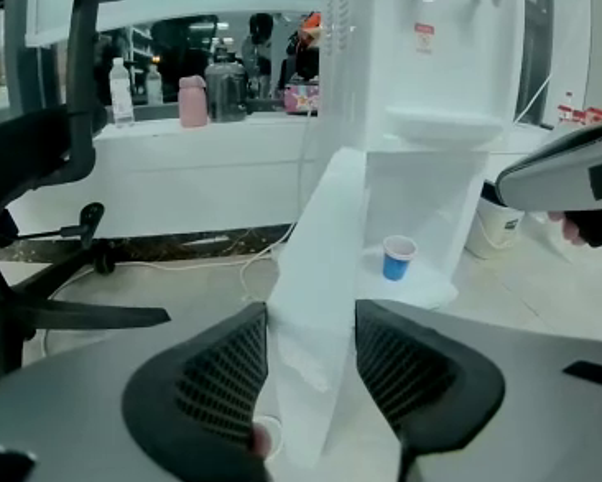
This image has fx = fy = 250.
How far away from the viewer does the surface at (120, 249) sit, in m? 0.657 meters, roughly.
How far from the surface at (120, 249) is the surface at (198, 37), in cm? My estimate is 79.5 centimeters.
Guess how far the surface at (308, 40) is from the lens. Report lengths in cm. It's 58.2 centimeters away.
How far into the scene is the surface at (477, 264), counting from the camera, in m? I'd say 0.679 meters.
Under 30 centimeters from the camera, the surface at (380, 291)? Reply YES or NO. NO
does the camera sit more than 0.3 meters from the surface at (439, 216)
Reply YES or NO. YES
